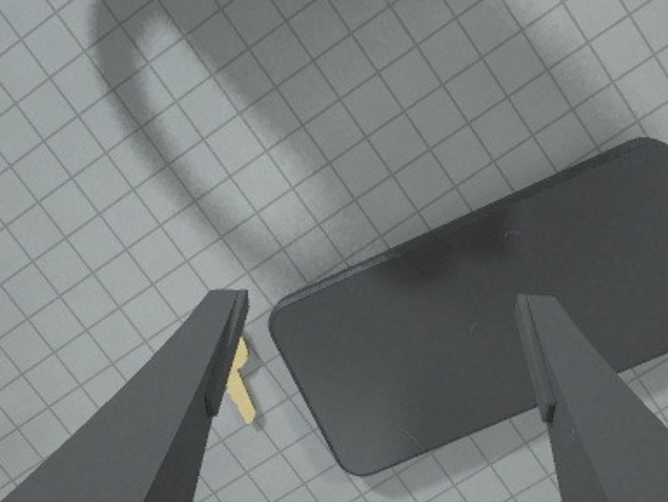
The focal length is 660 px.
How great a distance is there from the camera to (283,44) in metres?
0.214

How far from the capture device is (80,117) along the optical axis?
0.228m

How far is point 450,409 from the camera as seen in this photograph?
0.231 meters

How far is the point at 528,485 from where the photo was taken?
0.244 meters

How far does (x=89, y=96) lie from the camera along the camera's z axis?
22.6 cm

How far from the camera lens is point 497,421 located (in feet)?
0.757

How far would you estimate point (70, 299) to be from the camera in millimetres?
246

